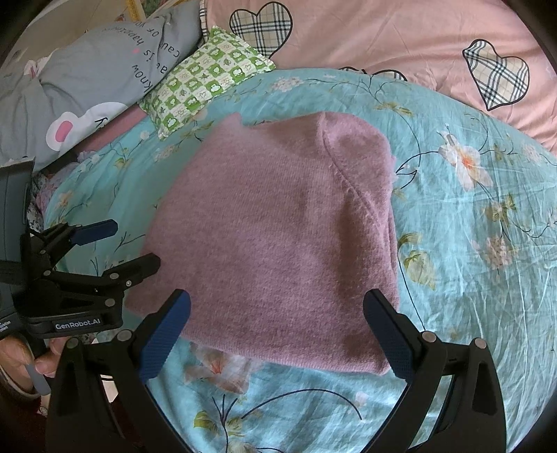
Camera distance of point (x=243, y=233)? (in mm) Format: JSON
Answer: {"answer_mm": 160}
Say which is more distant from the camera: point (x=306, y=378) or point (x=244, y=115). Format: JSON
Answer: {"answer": "point (x=244, y=115)"}
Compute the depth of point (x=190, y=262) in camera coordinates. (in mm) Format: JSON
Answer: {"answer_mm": 157}
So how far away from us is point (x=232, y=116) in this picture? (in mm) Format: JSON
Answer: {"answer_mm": 284}
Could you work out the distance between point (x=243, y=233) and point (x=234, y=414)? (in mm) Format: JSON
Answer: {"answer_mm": 145}
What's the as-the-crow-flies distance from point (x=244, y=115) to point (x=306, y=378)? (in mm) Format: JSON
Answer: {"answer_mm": 418}
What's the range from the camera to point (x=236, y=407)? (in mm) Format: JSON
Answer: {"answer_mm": 123}
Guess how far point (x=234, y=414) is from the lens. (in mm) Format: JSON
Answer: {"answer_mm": 119}
